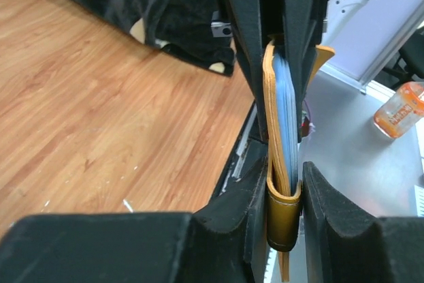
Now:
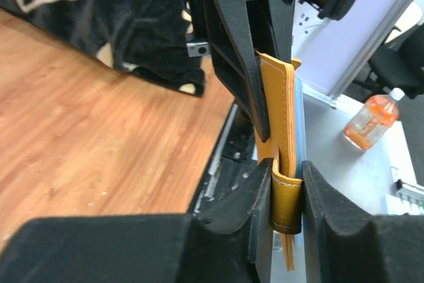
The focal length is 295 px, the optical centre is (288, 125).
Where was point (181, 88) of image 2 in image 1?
[211, 67]
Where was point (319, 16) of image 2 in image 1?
out of view
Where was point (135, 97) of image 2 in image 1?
[165, 74]
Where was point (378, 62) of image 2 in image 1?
[409, 49]
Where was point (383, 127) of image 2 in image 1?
[416, 116]
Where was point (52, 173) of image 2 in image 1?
[87, 145]
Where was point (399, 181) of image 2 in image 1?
out of view
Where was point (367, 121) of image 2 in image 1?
[399, 108]
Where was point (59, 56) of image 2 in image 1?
[94, 31]
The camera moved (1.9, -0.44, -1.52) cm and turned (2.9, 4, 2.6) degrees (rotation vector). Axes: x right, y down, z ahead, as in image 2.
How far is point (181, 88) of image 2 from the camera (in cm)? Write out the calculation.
Match in image 1: (211, 67)
Lens distortion: small
With the camera's turn undone = (211, 67) rotated by (-2.9, -4, -2.6) degrees = (187, 85)
Shift in x = 187 - 181 = 6 px, too small to triangulate
Depth ~ 71.2 cm
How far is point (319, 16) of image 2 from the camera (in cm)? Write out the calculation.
Match in image 1: out of view, so can't triangulate
Depth ~ 52.0 cm
